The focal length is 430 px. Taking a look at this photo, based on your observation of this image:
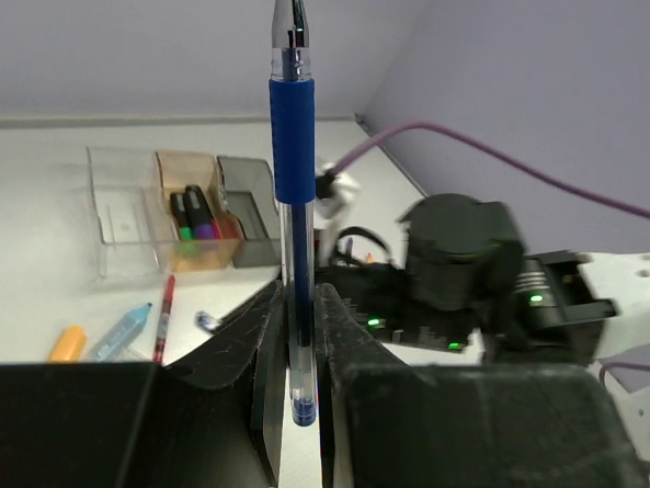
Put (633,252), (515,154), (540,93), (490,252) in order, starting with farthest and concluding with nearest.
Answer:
1. (515,154)
2. (540,93)
3. (633,252)
4. (490,252)

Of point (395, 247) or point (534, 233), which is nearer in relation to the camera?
point (395, 247)

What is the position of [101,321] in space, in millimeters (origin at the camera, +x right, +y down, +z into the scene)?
(-237, 83, 449)

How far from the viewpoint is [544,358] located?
286 millimetres

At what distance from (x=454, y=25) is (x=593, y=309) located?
2.465 ft

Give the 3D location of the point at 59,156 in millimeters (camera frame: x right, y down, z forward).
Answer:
(-360, -119, 571)

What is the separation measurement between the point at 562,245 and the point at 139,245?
2.350ft

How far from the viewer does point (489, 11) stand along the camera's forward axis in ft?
2.63

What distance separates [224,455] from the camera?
0.06 m

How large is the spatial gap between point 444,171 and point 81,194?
70.1cm

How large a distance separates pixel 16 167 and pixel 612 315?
2.111 ft

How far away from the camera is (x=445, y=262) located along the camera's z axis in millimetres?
250

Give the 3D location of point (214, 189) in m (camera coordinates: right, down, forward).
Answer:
(-0.157, -0.077, 0.603)

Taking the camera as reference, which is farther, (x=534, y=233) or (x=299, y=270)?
(x=534, y=233)

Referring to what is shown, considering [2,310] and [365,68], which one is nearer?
[2,310]

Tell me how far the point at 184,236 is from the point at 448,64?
0.65m

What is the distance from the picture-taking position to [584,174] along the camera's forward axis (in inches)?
29.11

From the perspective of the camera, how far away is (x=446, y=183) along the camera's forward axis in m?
0.94

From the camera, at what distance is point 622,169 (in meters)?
0.70

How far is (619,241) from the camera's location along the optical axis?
2.365 ft

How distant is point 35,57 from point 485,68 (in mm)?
751

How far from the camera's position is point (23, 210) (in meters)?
0.49

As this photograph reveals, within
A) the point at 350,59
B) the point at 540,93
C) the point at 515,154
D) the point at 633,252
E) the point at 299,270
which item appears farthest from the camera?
the point at 350,59
